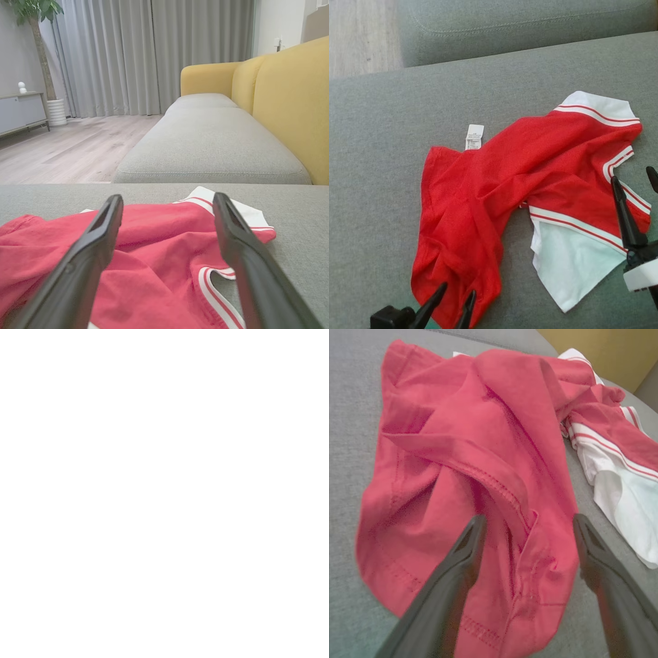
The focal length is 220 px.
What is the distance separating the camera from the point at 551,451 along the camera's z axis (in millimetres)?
145

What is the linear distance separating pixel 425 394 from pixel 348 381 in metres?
0.06

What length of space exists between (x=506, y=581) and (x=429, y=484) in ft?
0.23

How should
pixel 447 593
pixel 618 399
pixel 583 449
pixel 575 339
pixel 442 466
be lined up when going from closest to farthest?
1. pixel 447 593
2. pixel 442 466
3. pixel 583 449
4. pixel 618 399
5. pixel 575 339

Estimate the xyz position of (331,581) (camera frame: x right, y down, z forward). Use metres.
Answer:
(-0.072, 0.040, 0.107)

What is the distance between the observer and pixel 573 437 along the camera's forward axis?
21.6cm

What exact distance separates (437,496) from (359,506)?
0.04 metres

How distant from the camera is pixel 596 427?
0.22m

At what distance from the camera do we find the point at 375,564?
0.12m

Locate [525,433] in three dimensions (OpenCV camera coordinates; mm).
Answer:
(22, -42, 157)

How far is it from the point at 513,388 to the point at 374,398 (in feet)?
0.35

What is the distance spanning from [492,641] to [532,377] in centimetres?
16.0

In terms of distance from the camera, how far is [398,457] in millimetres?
145

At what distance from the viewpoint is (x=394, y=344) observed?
0.20 meters

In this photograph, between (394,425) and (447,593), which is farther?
(394,425)

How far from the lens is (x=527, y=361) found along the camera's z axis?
6.00 inches

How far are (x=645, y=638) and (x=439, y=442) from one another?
122 millimetres

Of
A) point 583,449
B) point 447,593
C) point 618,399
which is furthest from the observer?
point 618,399

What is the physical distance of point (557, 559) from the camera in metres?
0.12

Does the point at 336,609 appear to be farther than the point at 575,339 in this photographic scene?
No

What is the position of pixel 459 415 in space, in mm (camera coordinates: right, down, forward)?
(-20, -48, 146)

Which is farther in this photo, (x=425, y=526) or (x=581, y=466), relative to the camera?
(x=581, y=466)

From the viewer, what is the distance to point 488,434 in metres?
0.14
